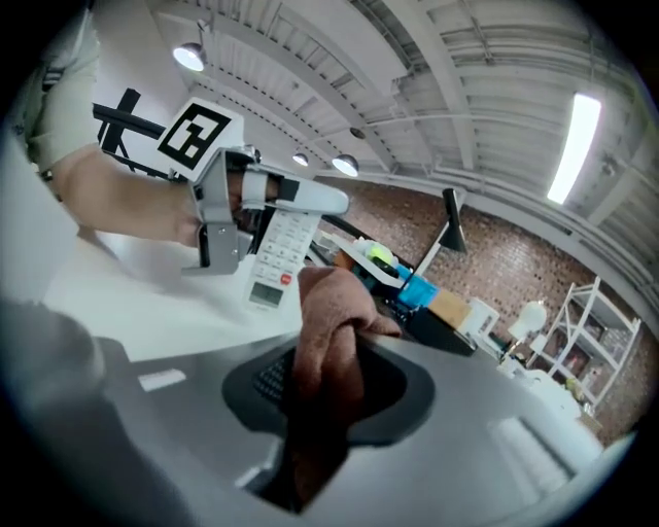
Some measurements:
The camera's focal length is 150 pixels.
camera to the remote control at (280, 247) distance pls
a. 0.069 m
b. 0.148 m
b
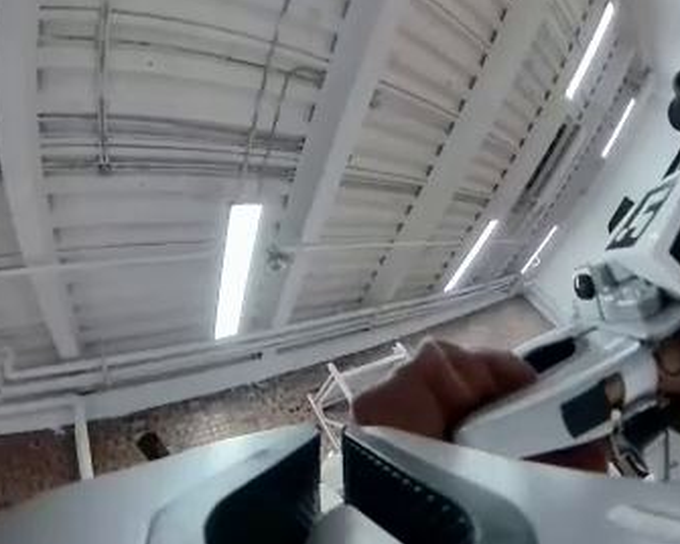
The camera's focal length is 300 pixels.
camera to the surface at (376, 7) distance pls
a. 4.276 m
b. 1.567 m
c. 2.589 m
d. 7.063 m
b
